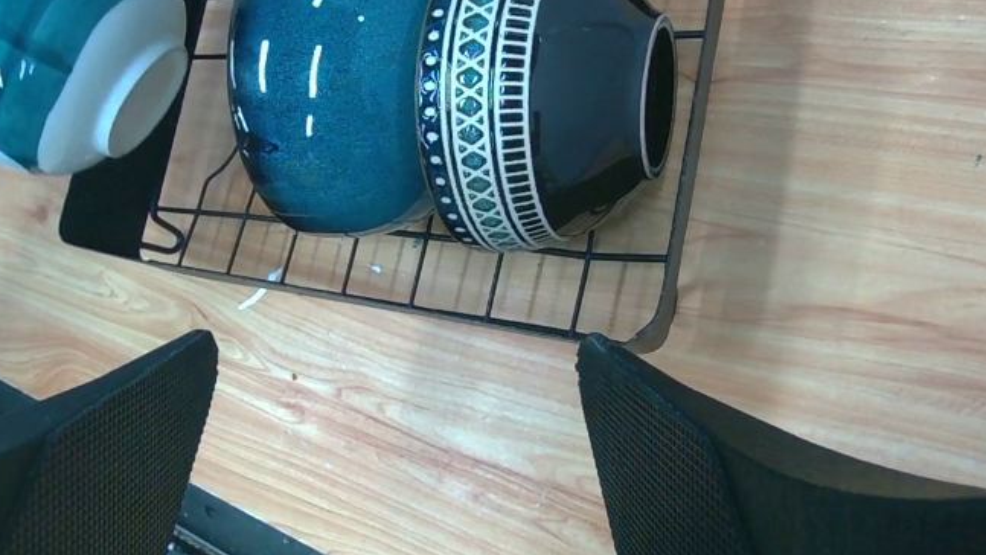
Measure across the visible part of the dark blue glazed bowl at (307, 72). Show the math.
Physical size ≈ 6.1 cm
Endpoints: (227, 67), (416, 79)
Size in pixels = √((416 - 227)² + (79 - 67)²) = 189 px
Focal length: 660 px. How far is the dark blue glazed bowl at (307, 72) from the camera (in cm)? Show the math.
Depth = focal length · physical size / size in pixels = 660 · 6.1 / 189 = 21.3 cm
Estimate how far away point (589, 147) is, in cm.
19.5
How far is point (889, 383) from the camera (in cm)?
22.6
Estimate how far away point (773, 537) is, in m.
0.067
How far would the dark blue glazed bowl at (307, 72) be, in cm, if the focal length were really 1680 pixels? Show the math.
Depth = focal length · physical size / size in pixels = 1680 · 6.1 / 189 = 54.2 cm
